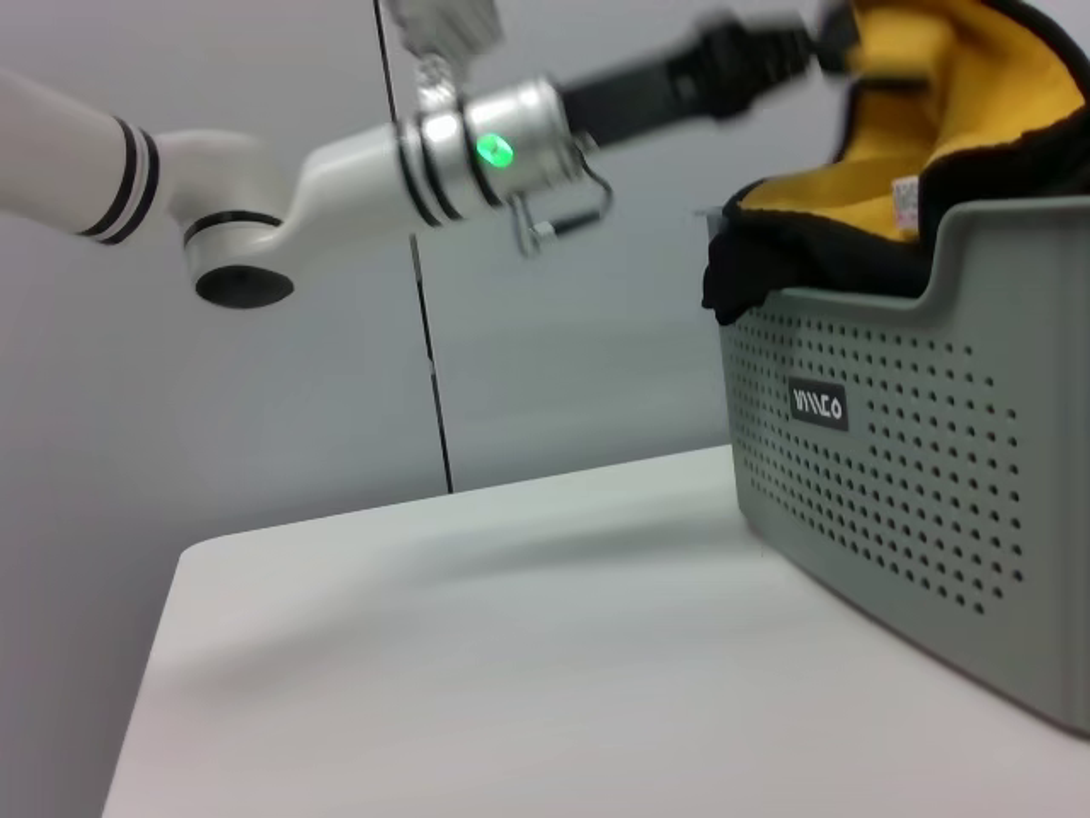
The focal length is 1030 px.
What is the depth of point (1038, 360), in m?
0.354
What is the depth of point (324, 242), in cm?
50.2
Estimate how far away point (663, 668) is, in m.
0.483
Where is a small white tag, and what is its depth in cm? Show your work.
Location: (910, 205)
Endpoints: (906, 178), (906, 230)
Span in pixels = 230 - 178 = 52 px
Real span ≈ 2.4 cm
Depth = focal length · real span / span in pixels = 1030 · 2.4 / 52 = 47.5 cm
